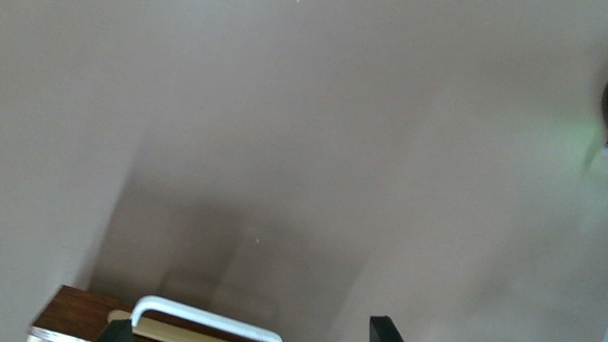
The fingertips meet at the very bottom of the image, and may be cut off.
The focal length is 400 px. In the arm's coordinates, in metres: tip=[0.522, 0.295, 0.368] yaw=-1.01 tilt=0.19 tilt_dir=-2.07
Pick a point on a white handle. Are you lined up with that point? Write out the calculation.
White handle: pixel (155, 303)
Going straight down, the gripper lands at: (240, 147)
Error right in the picture ≈ -0.093 m
Error up in the picture ≈ -0.126 m
Picture right, in the arm's axes = (cos(yaw), sin(yaw)) = (cos(-1.01), sin(-1.01)) = (0.532, -0.847)
Picture up, in the arm's axes = (-sin(yaw), cos(yaw)) = (0.847, 0.532)
Move = error right · picture right + error up · picture up = -0.093 · (0.532, -0.847) + (-0.126) · (0.847, 0.532) = (-0.156, 0.012) m
Target = tip + move = (0.522, 0.295) + (-0.156, 0.012) = (0.366, 0.307) m
Distance to move = √((-0.156)² + 0.012²) = 0.156 m
Lined up (within 0.02 m)? 0.156 ≥ 0.02, so no
